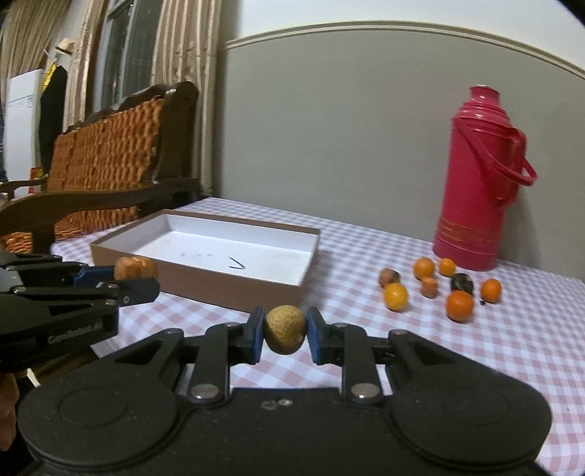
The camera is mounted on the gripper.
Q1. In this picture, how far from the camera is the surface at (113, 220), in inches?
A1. 32.6 in.

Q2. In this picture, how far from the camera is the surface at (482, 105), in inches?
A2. 14.3 in.

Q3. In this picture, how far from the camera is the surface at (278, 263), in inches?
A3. 17.0 in.

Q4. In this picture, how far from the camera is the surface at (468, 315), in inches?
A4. 11.0 in.

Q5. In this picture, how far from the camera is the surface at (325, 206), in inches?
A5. 29.1 in.

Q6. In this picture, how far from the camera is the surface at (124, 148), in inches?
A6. 31.9 in.

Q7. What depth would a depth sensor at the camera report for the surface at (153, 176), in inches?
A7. 29.6 in.

